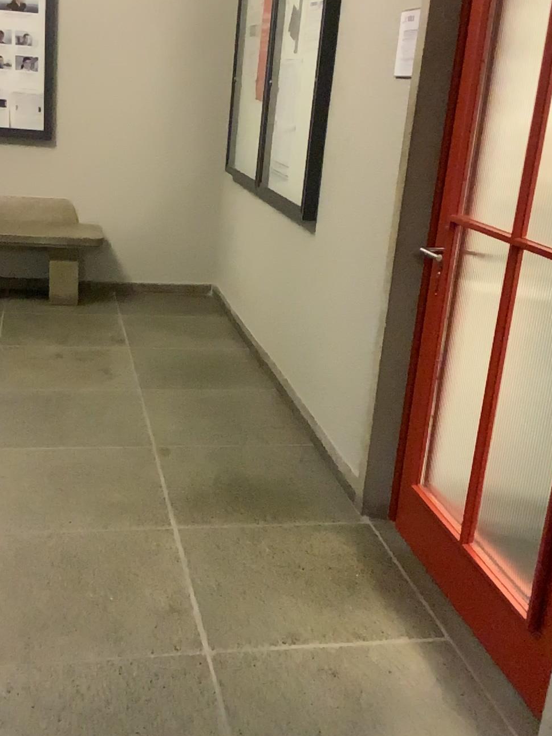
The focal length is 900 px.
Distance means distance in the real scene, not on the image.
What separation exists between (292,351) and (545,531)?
7.32ft

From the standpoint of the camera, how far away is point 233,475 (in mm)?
3461

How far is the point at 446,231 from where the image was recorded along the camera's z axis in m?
2.76

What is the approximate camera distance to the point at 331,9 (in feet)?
12.3

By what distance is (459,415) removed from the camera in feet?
9.63

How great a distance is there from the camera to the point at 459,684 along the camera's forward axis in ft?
7.77

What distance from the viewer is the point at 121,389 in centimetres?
423

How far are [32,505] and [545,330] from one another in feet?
5.84

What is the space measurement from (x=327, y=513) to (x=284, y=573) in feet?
1.52

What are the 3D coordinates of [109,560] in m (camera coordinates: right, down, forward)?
(-0.52, 0.60, 2.79)

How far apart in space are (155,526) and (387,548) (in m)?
0.77

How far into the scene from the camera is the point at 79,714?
6.96 ft

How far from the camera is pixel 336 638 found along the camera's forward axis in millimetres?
2514

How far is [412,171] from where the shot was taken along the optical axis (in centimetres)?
291

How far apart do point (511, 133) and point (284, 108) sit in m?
2.08

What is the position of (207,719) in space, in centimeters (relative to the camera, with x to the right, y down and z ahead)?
(-16, 83, 215)

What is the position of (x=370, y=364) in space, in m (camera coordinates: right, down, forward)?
(0.33, -0.01, 3.19)
